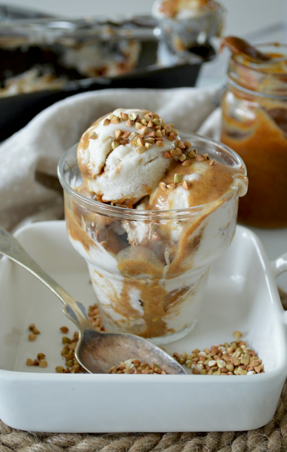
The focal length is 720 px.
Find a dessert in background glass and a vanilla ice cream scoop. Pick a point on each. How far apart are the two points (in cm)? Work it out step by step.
Dessert in background glass: pixel (149, 219), depth ~ 32.0 cm
Vanilla ice cream scoop: pixel (126, 154), depth ~ 33.4 cm
Offset across the image ~ 3.2 cm
Depth offset = 33.4 - 32.0 = 1.4 cm
Distance = sqrt(offset across the image**2 + depth offset**2) = sqrt(3.2**2 + 1.4**2) = 3.5 cm
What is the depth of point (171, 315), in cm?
36.9
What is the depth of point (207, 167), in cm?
33.9
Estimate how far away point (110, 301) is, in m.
0.371
